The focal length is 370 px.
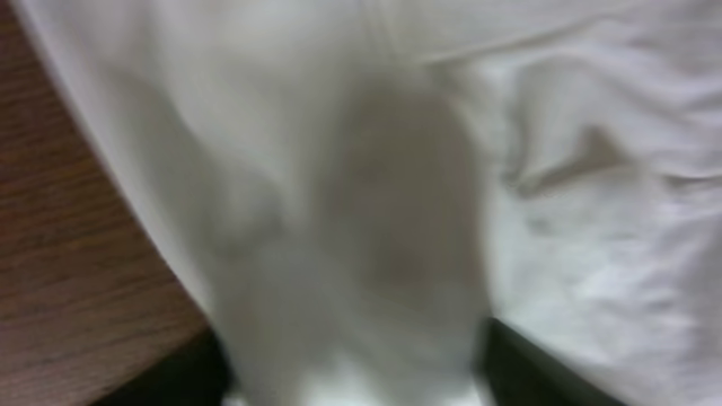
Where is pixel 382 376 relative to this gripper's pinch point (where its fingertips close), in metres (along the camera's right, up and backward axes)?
(0.007, -0.011, 0.000)

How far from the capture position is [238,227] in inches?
3.53

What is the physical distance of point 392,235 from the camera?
9.2 cm

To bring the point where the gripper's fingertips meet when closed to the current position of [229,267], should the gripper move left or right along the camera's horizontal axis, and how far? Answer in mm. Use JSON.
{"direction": "left", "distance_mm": 32}

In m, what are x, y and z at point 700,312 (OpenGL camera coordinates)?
(0.093, -0.030, -0.098)

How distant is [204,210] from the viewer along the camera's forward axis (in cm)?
9.0

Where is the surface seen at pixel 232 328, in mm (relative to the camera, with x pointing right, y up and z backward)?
(-31, -31, -90)

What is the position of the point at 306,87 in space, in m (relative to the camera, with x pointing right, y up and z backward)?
(-0.012, 0.027, -0.088)

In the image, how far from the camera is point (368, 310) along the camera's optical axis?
93 mm

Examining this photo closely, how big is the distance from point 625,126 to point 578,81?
0.67 inches

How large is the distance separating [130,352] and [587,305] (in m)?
0.123

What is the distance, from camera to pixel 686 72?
9.2 cm

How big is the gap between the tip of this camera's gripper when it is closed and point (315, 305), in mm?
14

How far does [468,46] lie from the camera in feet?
0.282

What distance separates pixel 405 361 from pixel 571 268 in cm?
4.9

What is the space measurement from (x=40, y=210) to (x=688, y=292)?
0.567ft

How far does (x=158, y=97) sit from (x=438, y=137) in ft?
0.221

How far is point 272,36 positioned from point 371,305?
70mm

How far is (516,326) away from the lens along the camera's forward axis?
96 millimetres

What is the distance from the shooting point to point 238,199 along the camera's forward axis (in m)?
0.089

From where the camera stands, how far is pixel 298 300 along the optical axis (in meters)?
0.092
